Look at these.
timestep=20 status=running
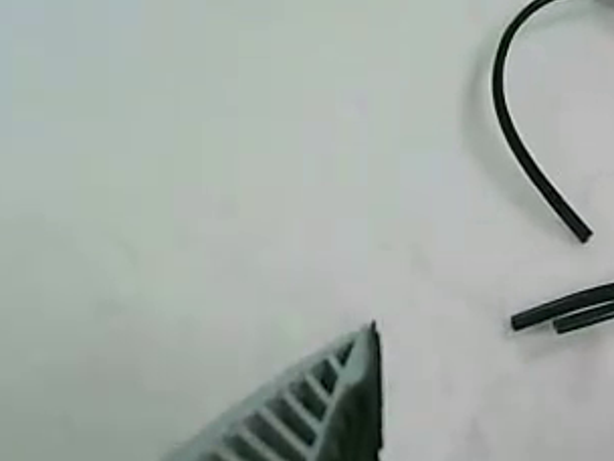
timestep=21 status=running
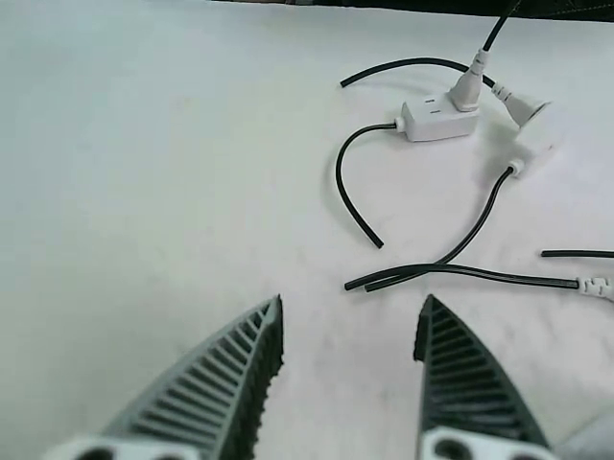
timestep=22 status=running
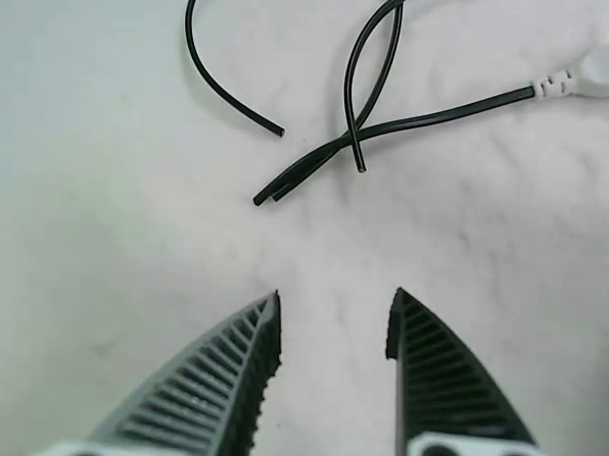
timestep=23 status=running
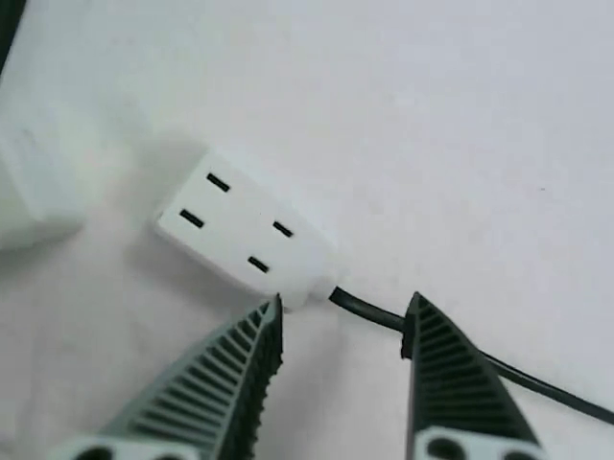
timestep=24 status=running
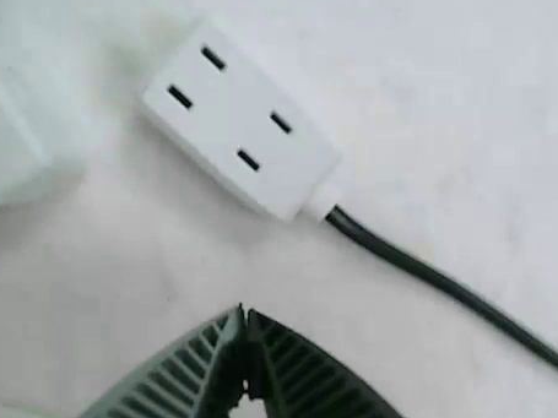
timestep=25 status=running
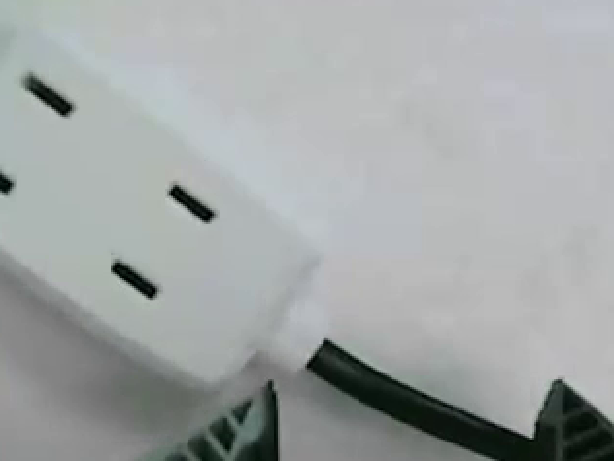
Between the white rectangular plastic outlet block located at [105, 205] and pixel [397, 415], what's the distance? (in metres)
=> 0.054m
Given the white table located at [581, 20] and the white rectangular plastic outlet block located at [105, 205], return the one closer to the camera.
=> the white rectangular plastic outlet block
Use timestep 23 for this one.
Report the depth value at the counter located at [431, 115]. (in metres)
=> 0.160m
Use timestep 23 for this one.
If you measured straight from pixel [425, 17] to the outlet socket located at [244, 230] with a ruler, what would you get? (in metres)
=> 0.105m
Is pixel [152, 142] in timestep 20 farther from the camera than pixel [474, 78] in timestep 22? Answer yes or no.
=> yes
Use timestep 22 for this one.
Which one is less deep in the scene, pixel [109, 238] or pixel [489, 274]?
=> pixel [489, 274]
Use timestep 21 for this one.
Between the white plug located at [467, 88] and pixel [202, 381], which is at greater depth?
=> the white plug located at [467, 88]
